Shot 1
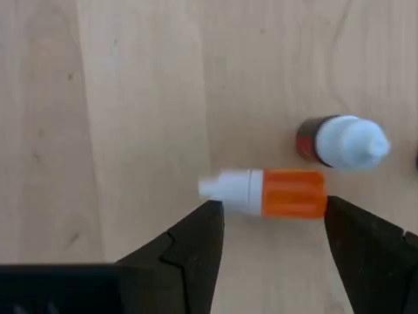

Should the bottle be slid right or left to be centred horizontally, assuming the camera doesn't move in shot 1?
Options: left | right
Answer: left
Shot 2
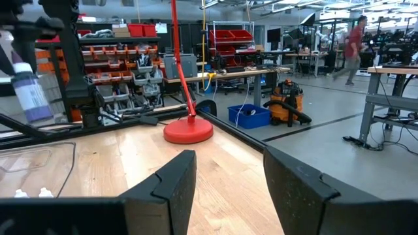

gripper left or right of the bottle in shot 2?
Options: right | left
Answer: right
